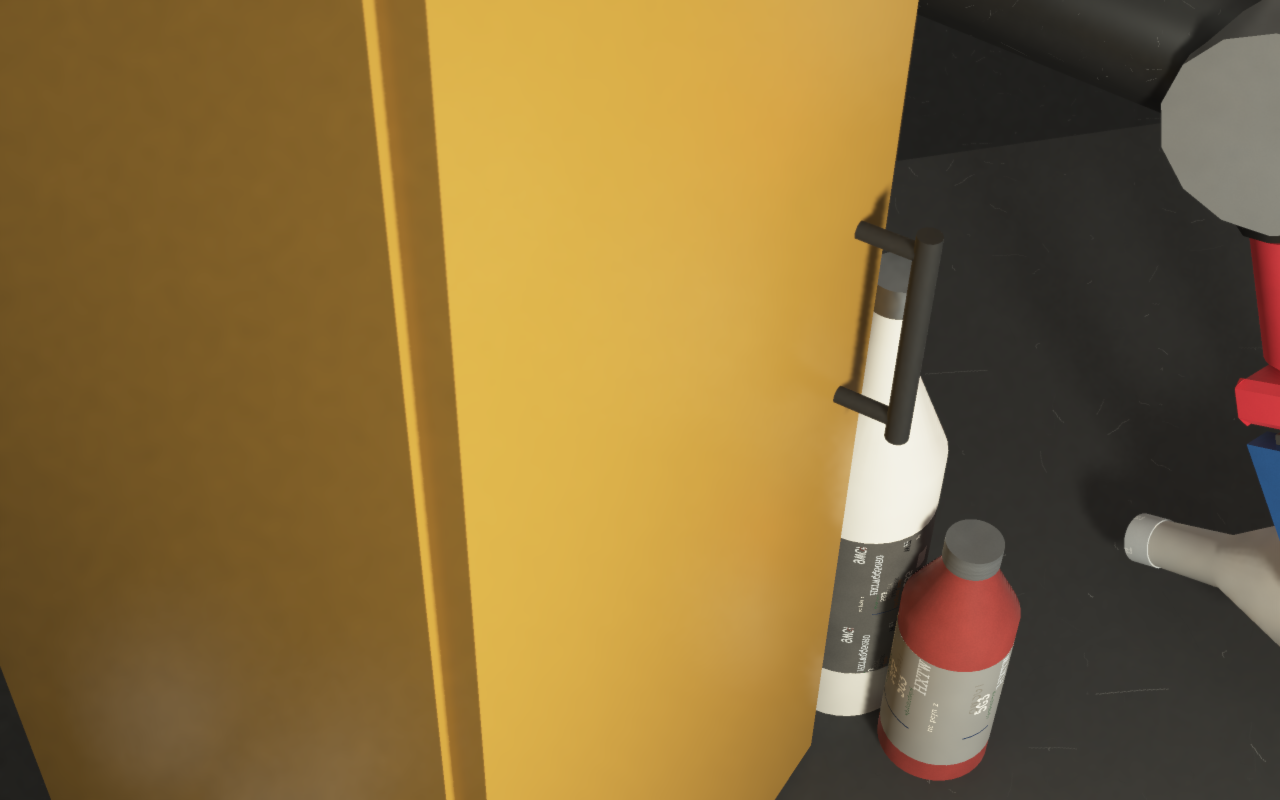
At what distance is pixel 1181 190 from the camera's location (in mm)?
1386

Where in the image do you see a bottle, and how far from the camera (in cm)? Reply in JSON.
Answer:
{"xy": [949, 656], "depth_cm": 92.0}

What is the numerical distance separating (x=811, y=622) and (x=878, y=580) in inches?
2.40

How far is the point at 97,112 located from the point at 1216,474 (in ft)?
2.88

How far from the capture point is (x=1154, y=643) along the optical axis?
42.07 inches

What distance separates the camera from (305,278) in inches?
18.45

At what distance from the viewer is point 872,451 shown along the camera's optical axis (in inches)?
35.00

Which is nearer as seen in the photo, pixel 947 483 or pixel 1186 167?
pixel 1186 167

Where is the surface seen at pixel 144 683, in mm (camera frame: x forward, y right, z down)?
(694, -192, 110)

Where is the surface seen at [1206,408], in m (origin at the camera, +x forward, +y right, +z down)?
(1.213, 0.384, 0.006)

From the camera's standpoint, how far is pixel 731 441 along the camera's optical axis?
682 millimetres

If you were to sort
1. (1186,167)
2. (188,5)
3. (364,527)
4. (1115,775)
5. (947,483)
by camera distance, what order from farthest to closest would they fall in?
(947,483) → (1115,775) → (1186,167) → (364,527) → (188,5)

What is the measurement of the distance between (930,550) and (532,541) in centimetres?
60.7

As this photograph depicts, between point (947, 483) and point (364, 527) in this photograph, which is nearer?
point (364, 527)

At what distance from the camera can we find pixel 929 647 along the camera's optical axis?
923mm

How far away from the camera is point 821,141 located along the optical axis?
0.64 m

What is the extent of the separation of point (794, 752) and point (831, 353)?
313 millimetres

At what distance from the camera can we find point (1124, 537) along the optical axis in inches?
44.43
